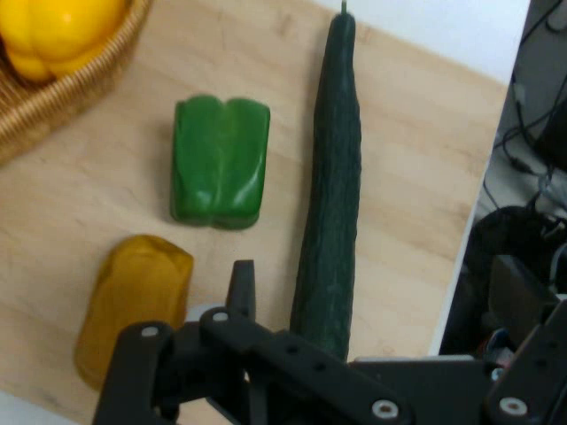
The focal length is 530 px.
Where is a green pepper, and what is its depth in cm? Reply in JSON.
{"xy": [219, 137], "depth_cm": 32.0}
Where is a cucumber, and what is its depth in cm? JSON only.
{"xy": [322, 313], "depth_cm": 31.6}
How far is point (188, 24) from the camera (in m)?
0.416
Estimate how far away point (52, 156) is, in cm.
36.0
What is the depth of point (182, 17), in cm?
41.7
